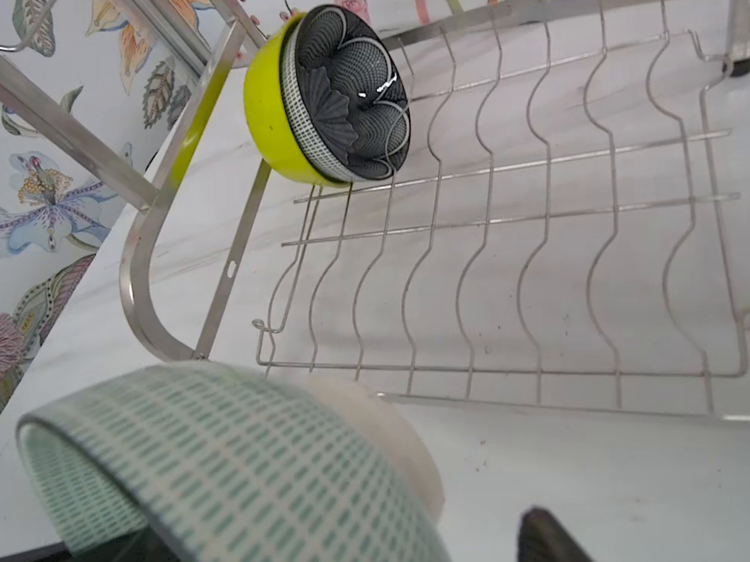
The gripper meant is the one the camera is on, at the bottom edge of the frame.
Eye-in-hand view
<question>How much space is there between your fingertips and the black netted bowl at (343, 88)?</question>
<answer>About 33.5 centimetres straight-line.</answer>
